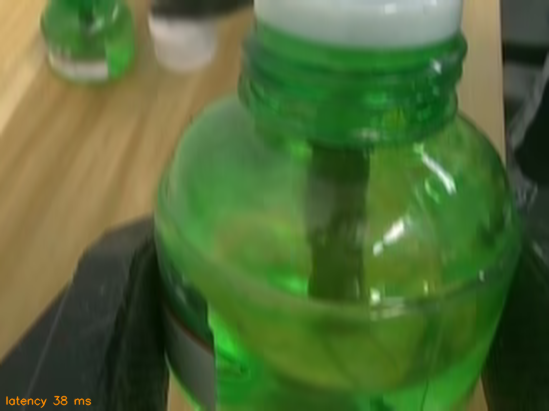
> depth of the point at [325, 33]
62 millimeters.
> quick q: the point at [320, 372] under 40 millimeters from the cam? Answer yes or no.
No.
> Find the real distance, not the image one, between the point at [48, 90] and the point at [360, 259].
322 millimeters.
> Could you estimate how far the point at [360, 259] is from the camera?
67 millimeters.
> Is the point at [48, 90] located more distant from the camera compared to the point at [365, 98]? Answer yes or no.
Yes.
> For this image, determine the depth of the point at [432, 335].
71 millimeters.
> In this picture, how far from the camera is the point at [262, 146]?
69 millimeters.
